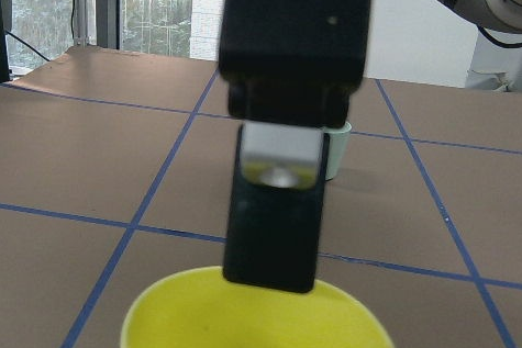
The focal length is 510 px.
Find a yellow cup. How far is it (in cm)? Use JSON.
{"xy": [199, 330], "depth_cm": 20.3}
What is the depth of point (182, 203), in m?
0.67
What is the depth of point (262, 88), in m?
0.11
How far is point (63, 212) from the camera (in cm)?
63.2
